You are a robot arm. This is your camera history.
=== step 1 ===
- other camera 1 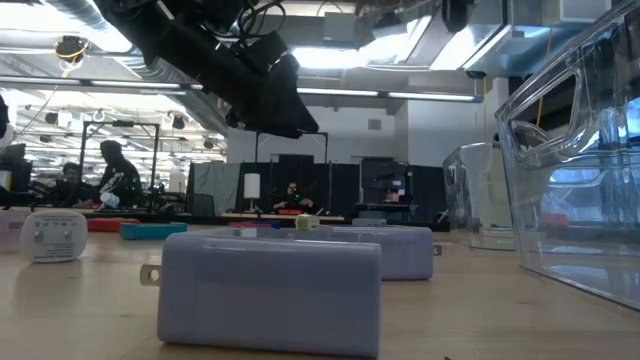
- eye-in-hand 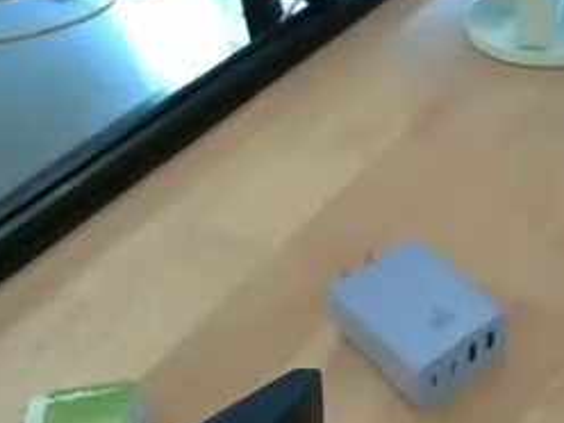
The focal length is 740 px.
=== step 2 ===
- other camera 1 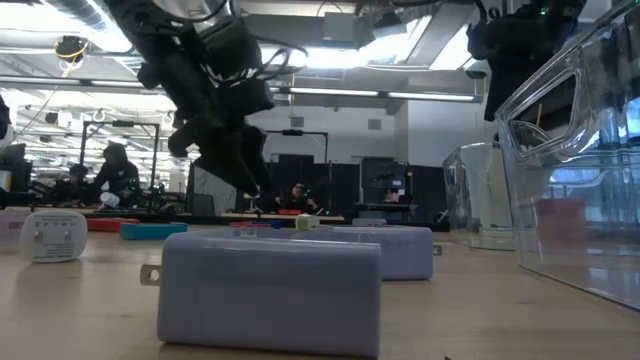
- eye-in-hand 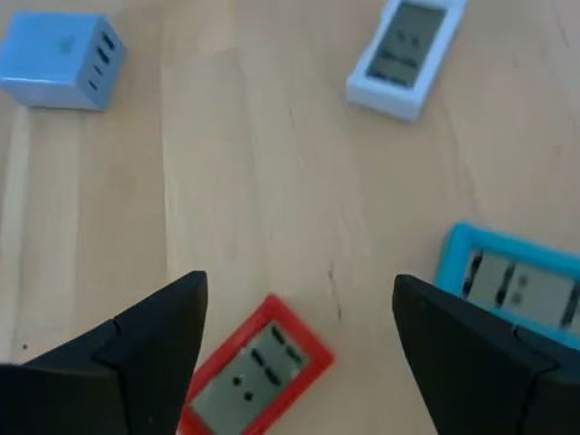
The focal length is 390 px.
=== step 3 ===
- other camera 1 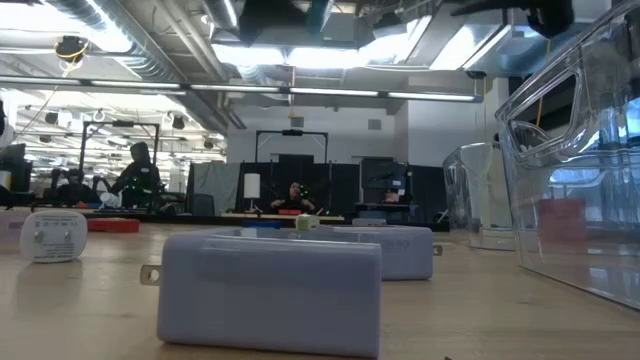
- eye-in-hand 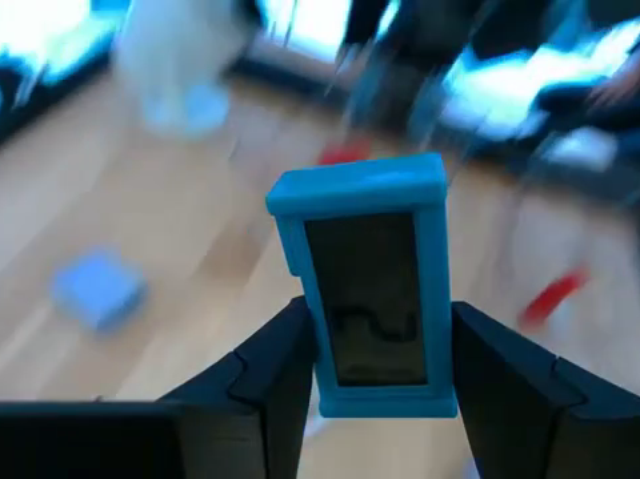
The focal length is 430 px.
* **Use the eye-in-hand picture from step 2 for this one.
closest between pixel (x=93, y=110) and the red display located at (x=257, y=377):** The red display located at (x=257, y=377).
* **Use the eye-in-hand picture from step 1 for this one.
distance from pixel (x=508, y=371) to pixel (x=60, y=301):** 20.2 centimeters.
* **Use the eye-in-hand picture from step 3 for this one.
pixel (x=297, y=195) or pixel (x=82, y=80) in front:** Pixel (x=297, y=195).
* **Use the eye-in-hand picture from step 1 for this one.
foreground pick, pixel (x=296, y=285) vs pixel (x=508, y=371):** Pixel (x=508, y=371).
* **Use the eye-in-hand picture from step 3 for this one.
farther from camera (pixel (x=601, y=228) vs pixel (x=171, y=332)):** Pixel (x=601, y=228).
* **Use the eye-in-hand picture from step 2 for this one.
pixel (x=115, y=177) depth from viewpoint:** 19.7 centimeters.
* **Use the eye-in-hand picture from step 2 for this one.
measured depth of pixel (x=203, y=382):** 15.6 centimeters.
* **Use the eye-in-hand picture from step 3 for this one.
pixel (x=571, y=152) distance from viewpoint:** 58.4 centimeters.
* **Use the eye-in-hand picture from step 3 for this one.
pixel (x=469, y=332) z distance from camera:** 8.5 centimeters.
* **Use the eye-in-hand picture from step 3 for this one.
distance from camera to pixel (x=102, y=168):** 45.9 centimeters.
